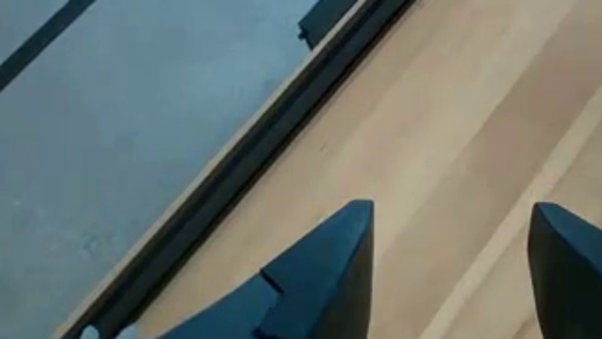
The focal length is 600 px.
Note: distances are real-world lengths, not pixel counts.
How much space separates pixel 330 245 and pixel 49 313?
1.45 meters

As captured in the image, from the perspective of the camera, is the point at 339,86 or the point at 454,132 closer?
the point at 454,132

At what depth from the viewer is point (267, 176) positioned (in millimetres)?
411

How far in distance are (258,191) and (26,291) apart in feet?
3.96

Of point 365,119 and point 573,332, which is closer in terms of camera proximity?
point 573,332

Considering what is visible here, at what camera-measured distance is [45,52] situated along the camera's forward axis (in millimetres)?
1744

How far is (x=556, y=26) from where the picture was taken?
1.288 feet

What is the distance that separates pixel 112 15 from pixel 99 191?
1.748 feet

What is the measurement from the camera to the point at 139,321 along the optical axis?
397mm

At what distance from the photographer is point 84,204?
149.8 cm

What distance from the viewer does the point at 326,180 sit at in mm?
398

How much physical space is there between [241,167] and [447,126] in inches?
5.44

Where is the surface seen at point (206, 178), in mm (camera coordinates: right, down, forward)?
(-59, 5, 408)

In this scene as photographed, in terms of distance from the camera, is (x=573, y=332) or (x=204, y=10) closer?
(x=573, y=332)

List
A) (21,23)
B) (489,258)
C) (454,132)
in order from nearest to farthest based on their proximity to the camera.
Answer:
1. (489,258)
2. (454,132)
3. (21,23)

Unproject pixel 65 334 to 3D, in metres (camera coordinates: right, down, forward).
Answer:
(-0.138, 0.098, 0.393)

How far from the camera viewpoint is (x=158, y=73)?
1606mm

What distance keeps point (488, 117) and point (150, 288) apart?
9.43 inches

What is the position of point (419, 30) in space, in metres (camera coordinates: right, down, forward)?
(0.086, -0.101, 0.421)

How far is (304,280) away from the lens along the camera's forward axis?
0.07 meters

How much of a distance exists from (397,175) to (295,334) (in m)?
0.33

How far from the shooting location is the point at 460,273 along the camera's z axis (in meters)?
0.35

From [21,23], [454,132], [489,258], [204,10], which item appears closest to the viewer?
[489,258]
